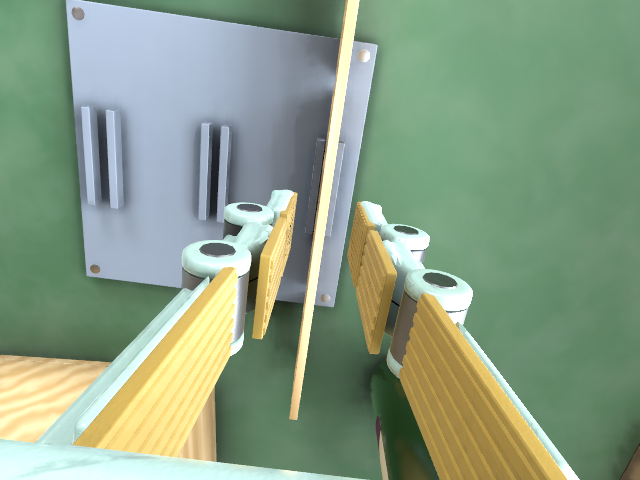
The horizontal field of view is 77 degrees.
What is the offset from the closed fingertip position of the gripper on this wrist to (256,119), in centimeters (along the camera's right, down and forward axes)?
(-4.6, -8.5, 8.5)

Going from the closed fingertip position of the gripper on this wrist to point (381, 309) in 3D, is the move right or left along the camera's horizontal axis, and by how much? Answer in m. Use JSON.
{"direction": "right", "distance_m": 0.019}

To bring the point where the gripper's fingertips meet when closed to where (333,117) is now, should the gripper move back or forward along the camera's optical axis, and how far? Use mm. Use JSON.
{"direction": "forward", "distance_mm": 30}

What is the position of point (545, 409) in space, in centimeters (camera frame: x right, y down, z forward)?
(21.2, 15.9, 38.1)

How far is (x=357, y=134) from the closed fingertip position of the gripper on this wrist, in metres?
0.118

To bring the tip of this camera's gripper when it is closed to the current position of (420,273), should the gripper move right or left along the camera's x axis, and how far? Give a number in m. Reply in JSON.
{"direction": "right", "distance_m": 0.031}

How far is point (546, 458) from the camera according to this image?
0.220 ft

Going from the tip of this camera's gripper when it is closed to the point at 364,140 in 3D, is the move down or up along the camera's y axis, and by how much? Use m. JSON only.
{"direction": "up", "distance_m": 0.073}

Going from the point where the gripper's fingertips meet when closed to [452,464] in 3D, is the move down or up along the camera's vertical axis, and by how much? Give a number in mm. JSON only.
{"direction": "down", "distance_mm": 51}

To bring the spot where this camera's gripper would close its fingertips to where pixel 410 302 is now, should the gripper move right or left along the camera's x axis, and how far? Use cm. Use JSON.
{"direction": "right", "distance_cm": 2.7}

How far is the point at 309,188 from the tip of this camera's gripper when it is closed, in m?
0.109

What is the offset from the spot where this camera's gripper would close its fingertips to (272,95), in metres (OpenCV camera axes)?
(-0.034, -0.099, 0.079)

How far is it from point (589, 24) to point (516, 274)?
18.3 cm

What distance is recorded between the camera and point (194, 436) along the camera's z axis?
12.53 inches

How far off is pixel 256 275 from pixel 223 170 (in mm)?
159

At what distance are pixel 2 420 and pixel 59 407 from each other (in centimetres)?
3.6

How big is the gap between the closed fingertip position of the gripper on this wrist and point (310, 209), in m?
0.100

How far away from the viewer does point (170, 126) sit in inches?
11.33

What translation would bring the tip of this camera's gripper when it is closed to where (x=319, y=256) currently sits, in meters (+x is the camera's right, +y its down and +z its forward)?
(-0.002, 0.011, 0.060)

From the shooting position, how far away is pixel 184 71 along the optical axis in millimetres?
275
